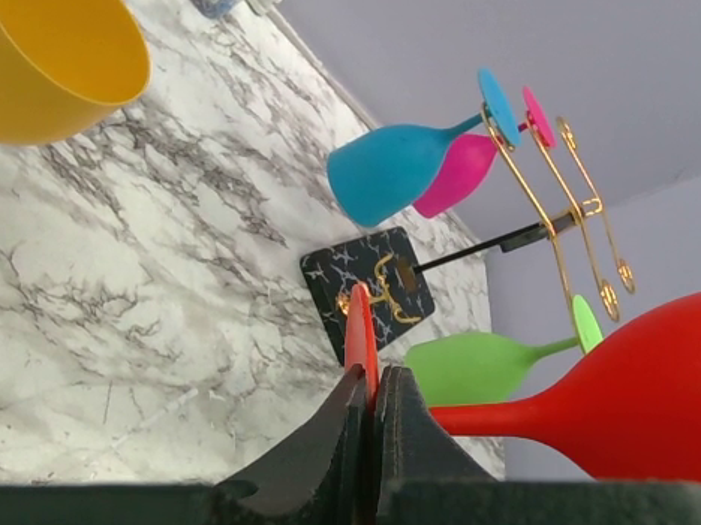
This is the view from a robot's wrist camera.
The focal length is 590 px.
For this image, determine the depth of the surface at (x=433, y=504). Measure in inches. Return JSON.
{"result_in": 1.3}
quick check: the surface at (x=538, y=121) or the surface at (x=490, y=296) closer to cam? Return JSON.
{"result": "surface at (x=538, y=121)"}
Which one is deeper in the image, the surface at (x=201, y=458) or the surface at (x=444, y=97)? Return JSON.
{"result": "surface at (x=444, y=97)"}
Find the difference in distance from the camera, the surface at (x=650, y=184) versus the surface at (x=559, y=41). Measure in inches. Return JSON.
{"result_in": 8.3}
How far off is the surface at (x=538, y=121) from the surface at (x=490, y=296)? Measure in inches. Return JSON.
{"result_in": 24.3}
